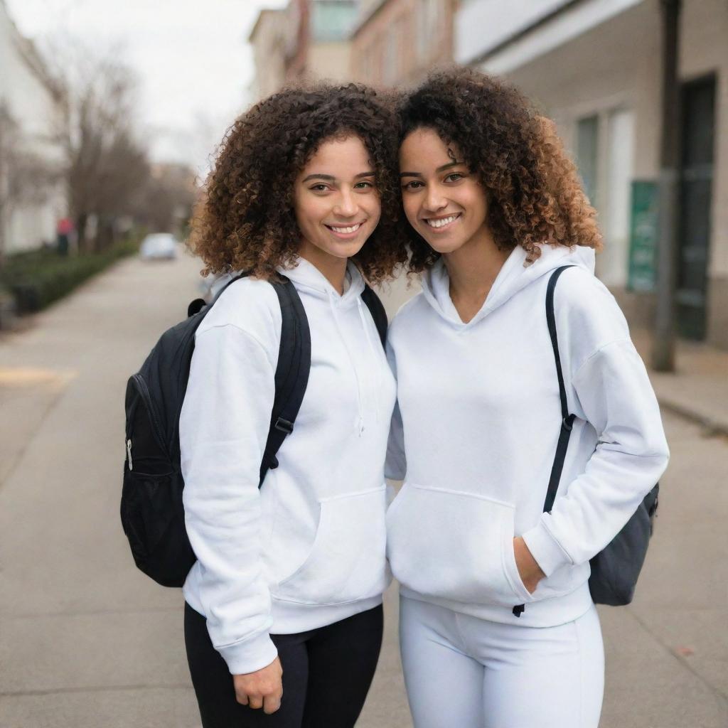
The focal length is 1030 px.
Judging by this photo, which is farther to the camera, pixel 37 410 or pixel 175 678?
pixel 37 410

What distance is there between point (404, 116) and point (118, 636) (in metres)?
2.79

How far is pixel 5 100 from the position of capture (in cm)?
2506

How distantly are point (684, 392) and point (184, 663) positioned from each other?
21.2 ft

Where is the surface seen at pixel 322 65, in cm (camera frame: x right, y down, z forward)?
(-210, -1504, 5181)

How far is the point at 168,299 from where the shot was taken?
24.3 meters

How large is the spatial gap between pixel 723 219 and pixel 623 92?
3873 mm

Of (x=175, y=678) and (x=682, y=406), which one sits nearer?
(x=175, y=678)

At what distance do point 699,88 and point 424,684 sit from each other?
12414 millimetres

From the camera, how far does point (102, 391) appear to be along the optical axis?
10.5m

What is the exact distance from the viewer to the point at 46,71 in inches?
1250

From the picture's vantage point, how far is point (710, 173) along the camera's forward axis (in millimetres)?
12969

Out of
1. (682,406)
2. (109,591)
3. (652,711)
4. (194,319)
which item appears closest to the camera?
(194,319)

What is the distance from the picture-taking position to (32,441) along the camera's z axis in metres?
8.12

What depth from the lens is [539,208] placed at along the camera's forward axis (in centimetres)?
216

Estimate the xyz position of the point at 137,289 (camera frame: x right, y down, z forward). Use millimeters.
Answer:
(-6278, -2060, 28484)

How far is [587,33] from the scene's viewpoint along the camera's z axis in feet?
43.9

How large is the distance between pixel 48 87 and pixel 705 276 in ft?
82.3

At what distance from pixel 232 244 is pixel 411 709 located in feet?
3.63

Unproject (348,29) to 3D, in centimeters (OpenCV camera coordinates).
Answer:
(-84, -1758, 5400)

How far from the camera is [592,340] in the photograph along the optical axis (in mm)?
1964

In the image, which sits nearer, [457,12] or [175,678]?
[175,678]

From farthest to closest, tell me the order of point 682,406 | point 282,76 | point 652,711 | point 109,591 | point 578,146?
1. point 282,76
2. point 578,146
3. point 682,406
4. point 109,591
5. point 652,711
